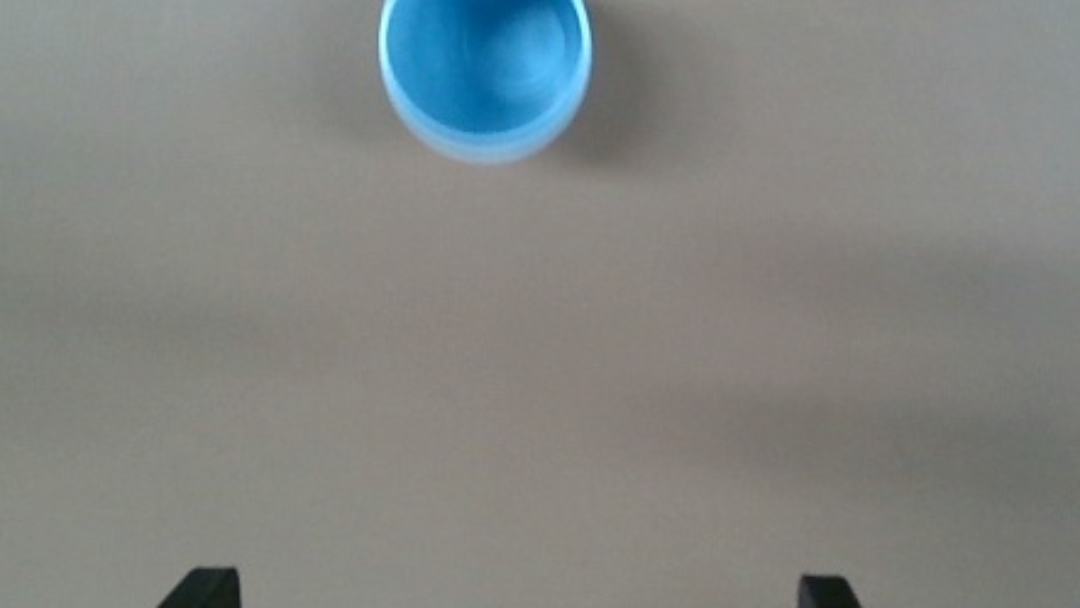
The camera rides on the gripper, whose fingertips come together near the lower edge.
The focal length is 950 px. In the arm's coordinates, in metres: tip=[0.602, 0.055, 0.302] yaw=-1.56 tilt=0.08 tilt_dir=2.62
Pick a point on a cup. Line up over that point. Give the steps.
Cup: at (487, 45)
Going straight down, the gripper lands at: (587, 257)
Gap right in the image: about -0.046 m
Gap up in the image: about 0.102 m
Image right, in the arm's axes = (cos(yaw), sin(yaw)) = (cos(-1.56), sin(-1.56)) = (0.011, -1.000)
Image up, in the arm's axes = (-sin(yaw), cos(yaw)) = (1.000, 0.011)
Move = gap right * image right + gap up * image up = -0.046 * (0.011, -1.000) + 0.102 * (1.000, 0.011) = (0.101, 0.047) m
New position = tip + move = (0.602, 0.055) + (0.101, 0.047) = (0.703, 0.102) m
Length of the move = sqrt(0.101^2 + 0.047^2) = 0.111 m
Lined up already (within 0.02 m)? 0.111 >= 0.02, so no
